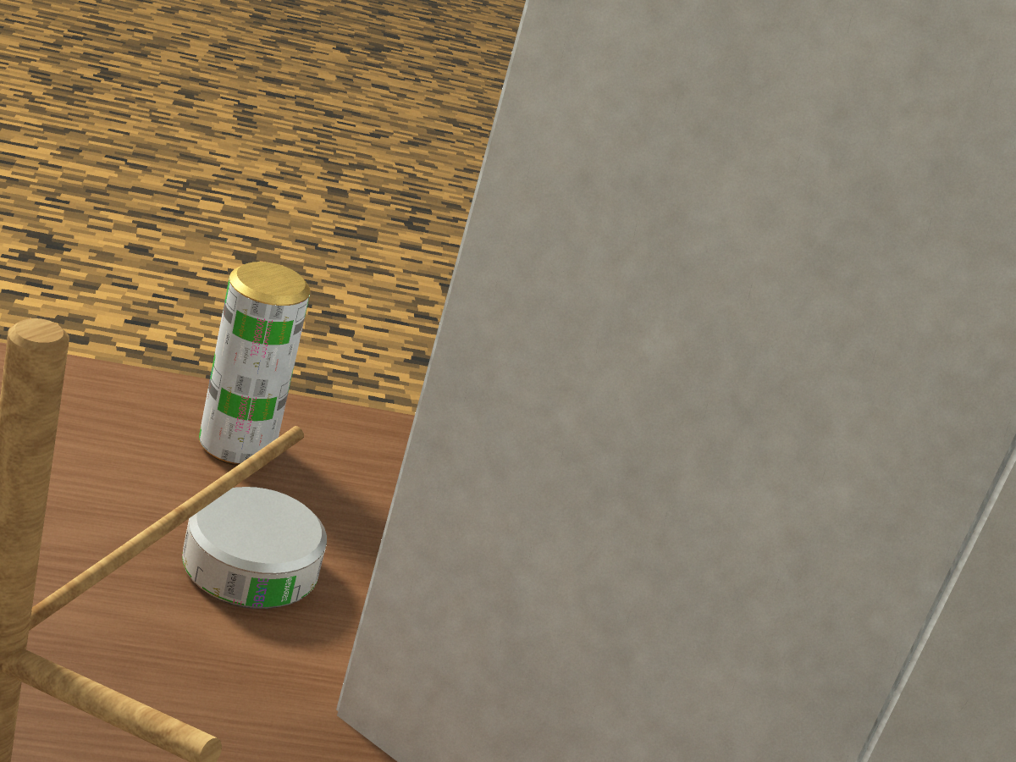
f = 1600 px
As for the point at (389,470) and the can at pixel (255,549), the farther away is the point at (389,470).
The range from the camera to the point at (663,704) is 77 cm.
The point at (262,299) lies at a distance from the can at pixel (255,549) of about 17 cm.
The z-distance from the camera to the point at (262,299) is 102 cm.
